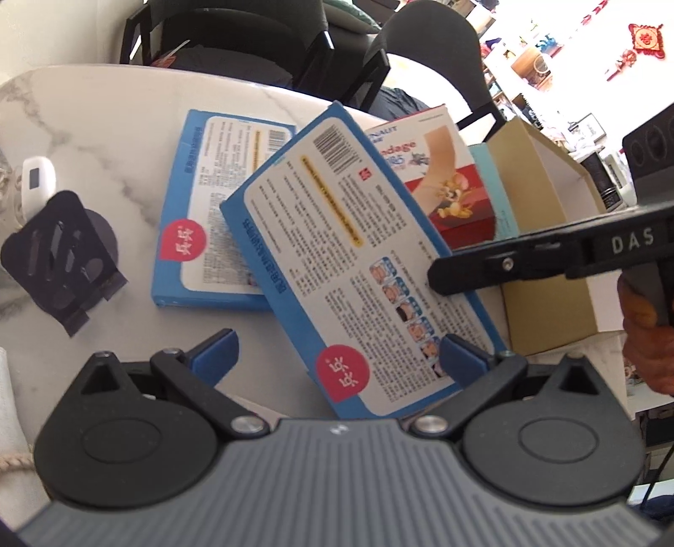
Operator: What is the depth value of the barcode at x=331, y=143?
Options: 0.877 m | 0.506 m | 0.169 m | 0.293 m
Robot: 0.169 m
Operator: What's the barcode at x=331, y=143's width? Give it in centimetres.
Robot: 1.6 cm.
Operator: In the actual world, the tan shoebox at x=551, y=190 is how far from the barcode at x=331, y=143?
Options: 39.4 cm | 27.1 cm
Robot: 27.1 cm
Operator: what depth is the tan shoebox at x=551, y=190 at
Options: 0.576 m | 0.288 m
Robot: 0.288 m
